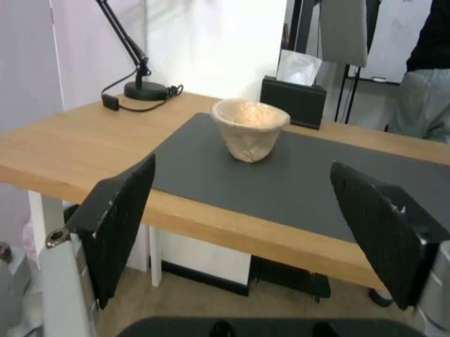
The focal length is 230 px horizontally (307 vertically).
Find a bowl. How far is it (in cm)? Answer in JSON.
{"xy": [249, 127], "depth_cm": 38.6}
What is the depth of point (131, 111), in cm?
64.7
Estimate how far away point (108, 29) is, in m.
0.925
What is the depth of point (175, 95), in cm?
86.2
